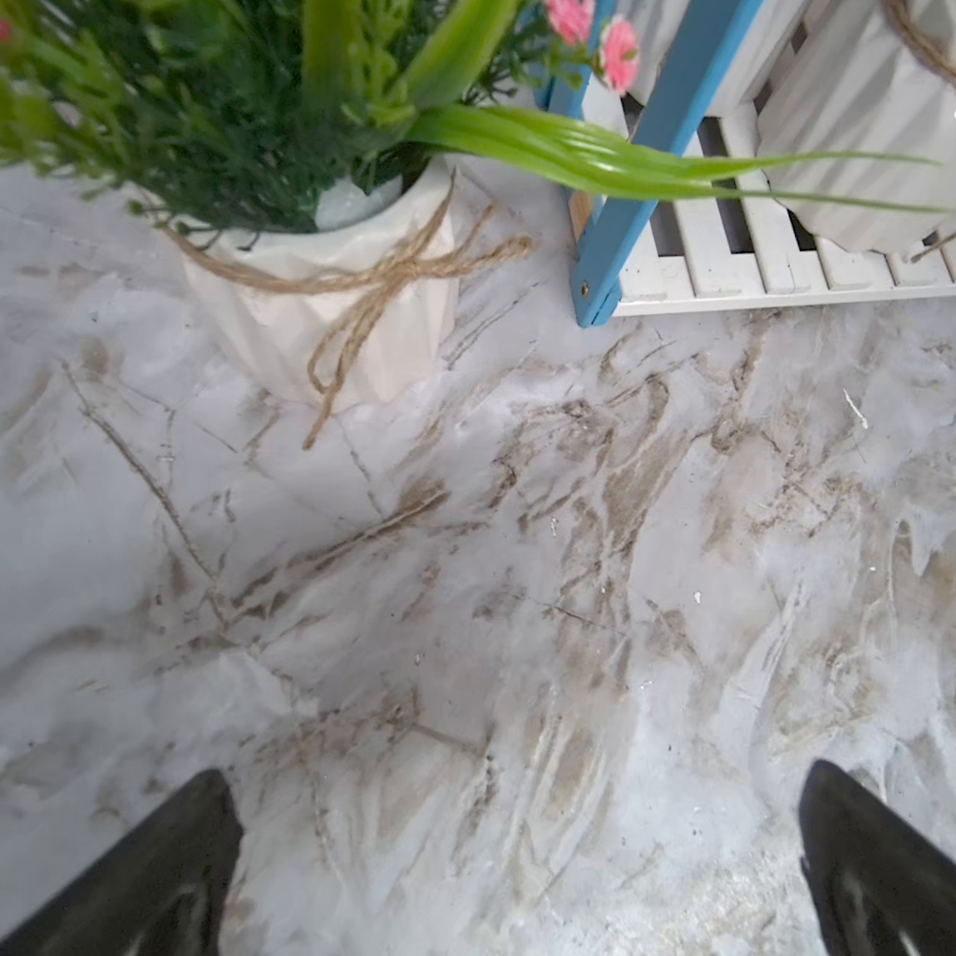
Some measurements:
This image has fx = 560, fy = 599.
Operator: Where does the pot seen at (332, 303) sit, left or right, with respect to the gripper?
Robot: Easy: left.
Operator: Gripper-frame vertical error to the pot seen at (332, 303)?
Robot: Move 5.9 cm up.
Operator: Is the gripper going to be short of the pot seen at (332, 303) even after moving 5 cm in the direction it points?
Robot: Yes
